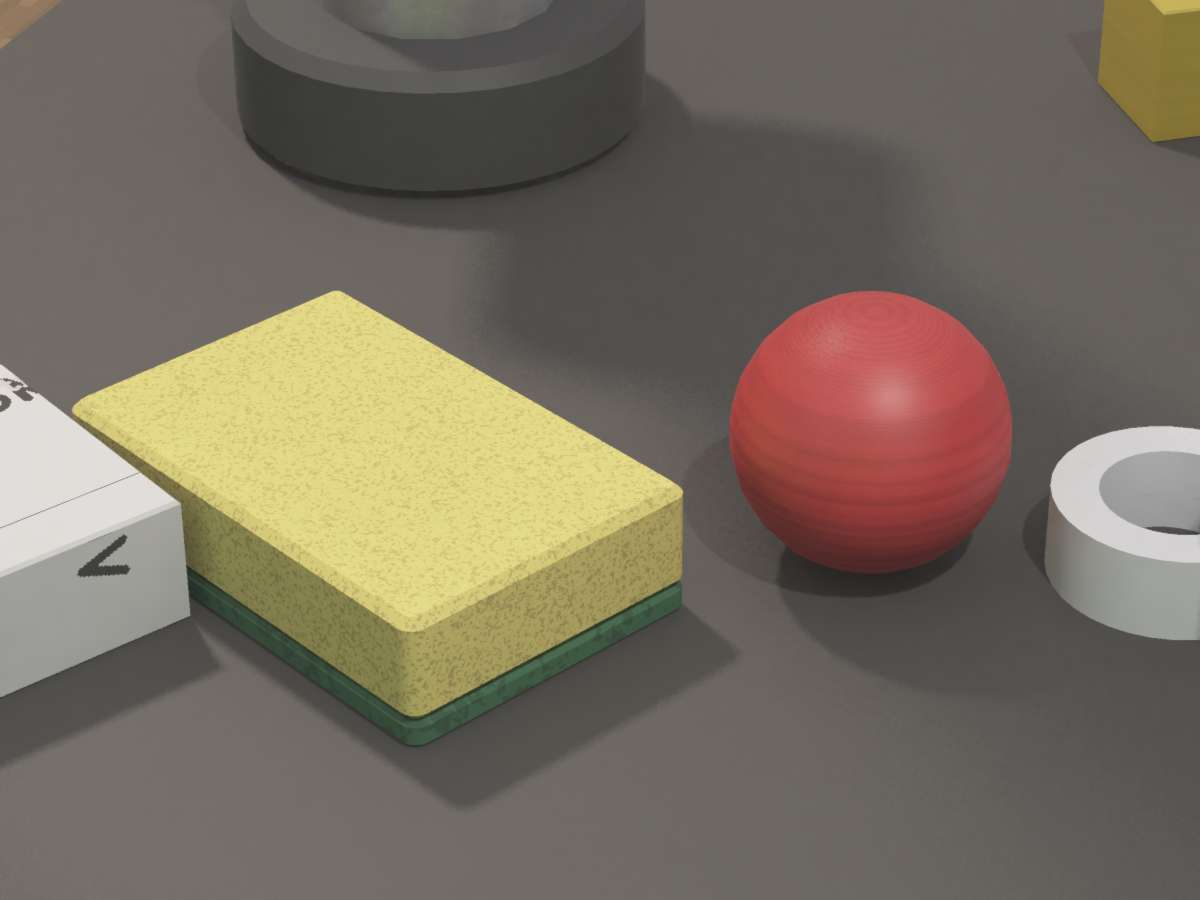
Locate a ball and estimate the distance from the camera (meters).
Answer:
[871, 432], 0.657 meters

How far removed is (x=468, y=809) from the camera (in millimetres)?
628

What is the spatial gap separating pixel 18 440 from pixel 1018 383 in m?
0.228

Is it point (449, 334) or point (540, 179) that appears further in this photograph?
point (540, 179)

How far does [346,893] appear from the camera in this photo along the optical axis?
0.608 metres

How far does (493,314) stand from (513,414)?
0.325ft

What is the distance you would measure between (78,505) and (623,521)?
10.9cm

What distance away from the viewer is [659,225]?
2.707 feet

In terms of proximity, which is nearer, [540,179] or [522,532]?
[522,532]

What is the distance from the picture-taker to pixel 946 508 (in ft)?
2.184

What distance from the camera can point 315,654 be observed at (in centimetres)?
66.1

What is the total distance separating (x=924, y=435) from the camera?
0.659 meters

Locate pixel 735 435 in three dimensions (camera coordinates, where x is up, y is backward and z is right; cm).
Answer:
(0.3, -67.9, 2.8)

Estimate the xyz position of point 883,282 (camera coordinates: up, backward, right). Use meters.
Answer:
(0.040, -0.800, 0.068)

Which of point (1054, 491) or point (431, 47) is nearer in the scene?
point (1054, 491)

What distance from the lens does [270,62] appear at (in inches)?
32.85

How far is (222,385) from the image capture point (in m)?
0.703

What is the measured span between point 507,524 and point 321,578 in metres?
0.039
